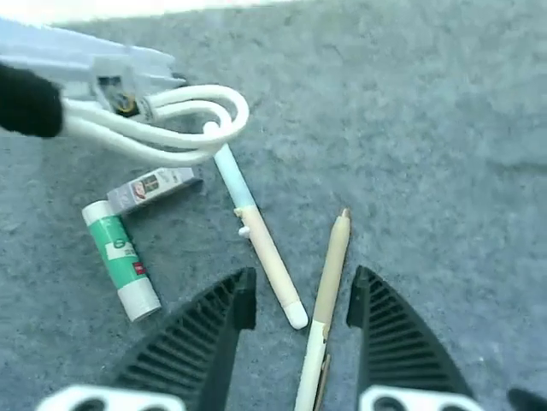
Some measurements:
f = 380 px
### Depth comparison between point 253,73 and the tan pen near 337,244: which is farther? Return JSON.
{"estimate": "point 253,73"}

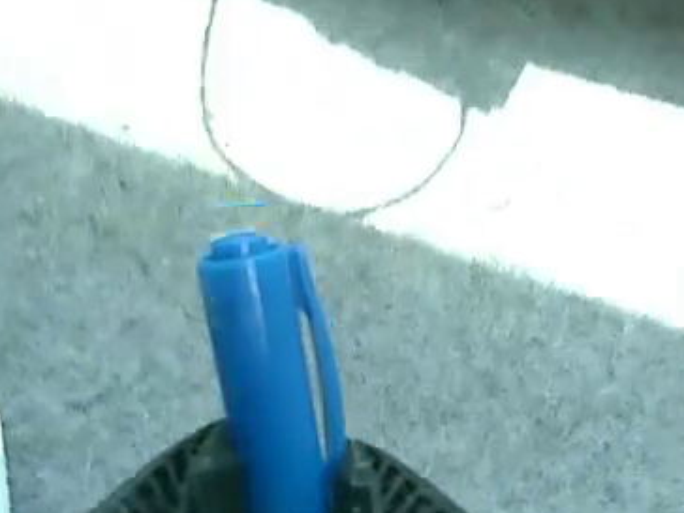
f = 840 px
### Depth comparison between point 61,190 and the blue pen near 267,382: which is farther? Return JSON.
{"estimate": "point 61,190"}

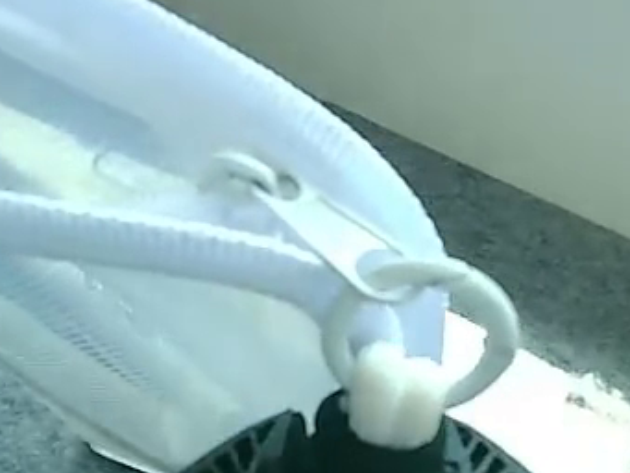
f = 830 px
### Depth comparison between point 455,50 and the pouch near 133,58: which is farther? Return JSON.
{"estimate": "point 455,50"}

